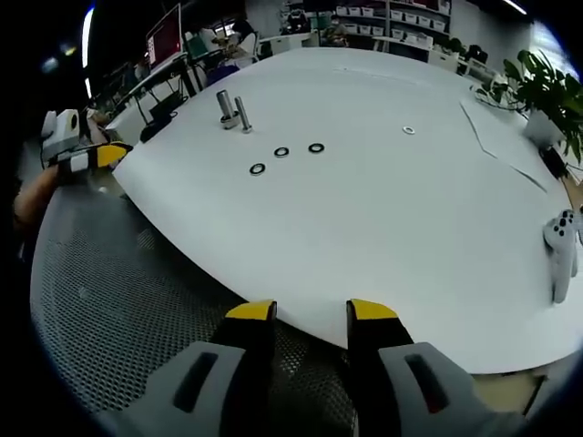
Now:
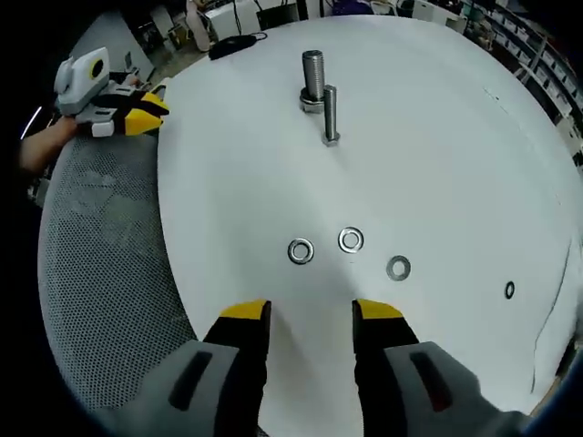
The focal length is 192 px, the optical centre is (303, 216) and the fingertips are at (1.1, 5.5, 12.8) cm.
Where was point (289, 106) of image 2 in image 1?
[214, 130]
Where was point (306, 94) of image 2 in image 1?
[224, 117]
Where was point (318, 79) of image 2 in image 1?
[228, 105]
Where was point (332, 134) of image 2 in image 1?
[247, 125]
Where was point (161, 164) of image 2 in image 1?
[137, 201]
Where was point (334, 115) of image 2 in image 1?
[244, 113]
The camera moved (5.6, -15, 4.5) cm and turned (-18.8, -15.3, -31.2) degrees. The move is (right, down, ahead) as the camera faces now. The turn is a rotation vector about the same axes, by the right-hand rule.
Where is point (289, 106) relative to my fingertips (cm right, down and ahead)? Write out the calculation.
Same point in image 1: (214, 130)
Lens distortion: too large to triangulate
Estimated depth ≈ 19.3 cm
Right of the camera ≈ -1.6 cm
Down from the camera ≈ -12.5 cm
From the fingertips = (right, down, depth) - fingertips = (-1.6, -12.5, 19.3) - (1.1, 5.5, 12.8) = (-2.7, -18.0, 6.5) cm
Between the fingers? no
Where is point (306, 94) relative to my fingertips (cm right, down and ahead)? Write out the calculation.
Same point in image 1: (224, 117)
Lens distortion: too large to triangulate
Estimated depth ≈ 17.2 cm
Right of the camera ≈ 0.3 cm
Down from the camera ≈ -12.8 cm
From the fingertips = (right, down, depth) - fingertips = (0.3, -12.8, 17.2) - (1.1, 5.5, 12.8) = (-0.8, -18.3, 4.4) cm
Between the fingers? no
